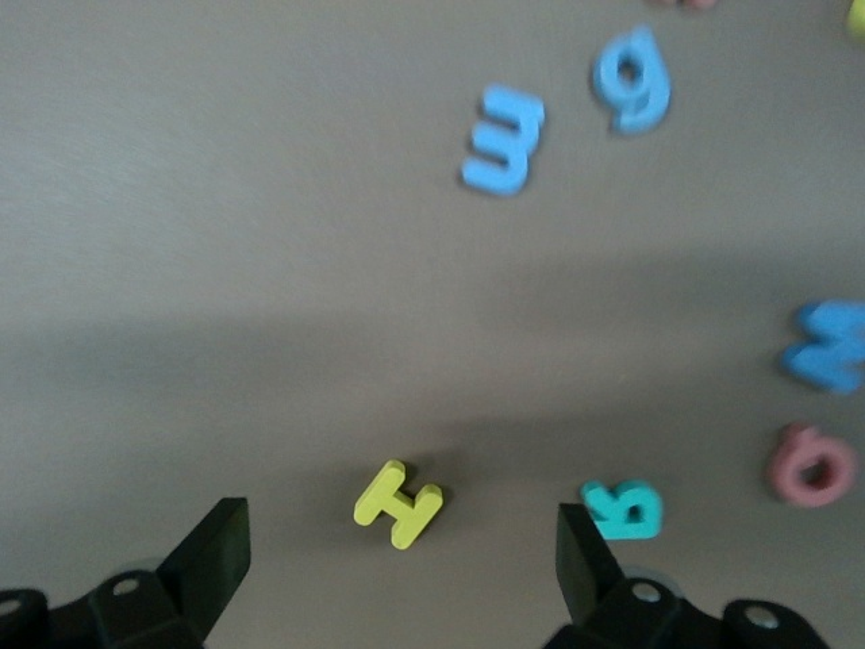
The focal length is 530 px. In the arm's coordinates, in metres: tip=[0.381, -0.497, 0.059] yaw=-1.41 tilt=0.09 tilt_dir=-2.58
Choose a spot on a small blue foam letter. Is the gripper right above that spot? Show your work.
Small blue foam letter: pixel (631, 80)
Going straight down, the gripper lands at: (407, 445)
Gap right in the picture ≈ 0.092 m
Gap up in the picture ≈ 0.149 m
Picture right, in the arm's axes = (cos(yaw), sin(yaw)) = (cos(-1.41), sin(-1.41)) = (0.160, -0.987)
Picture up, in the arm's axes = (-sin(yaw), cos(yaw)) = (0.987, 0.160)
Move = gap right × picture right + gap up × picture up = 0.092 × (0.160, -0.987) + 0.149 × (0.987, 0.160) = (0.162, -0.067) m
New position = tip + move = (0.381, -0.497) + (0.162, -0.067) = (0.543, -0.564) m
Length of the move = √(0.162² + (-0.067)²) = 0.175 m
Lined up (within 0.02 m)? 0.175 ≥ 0.02, so no
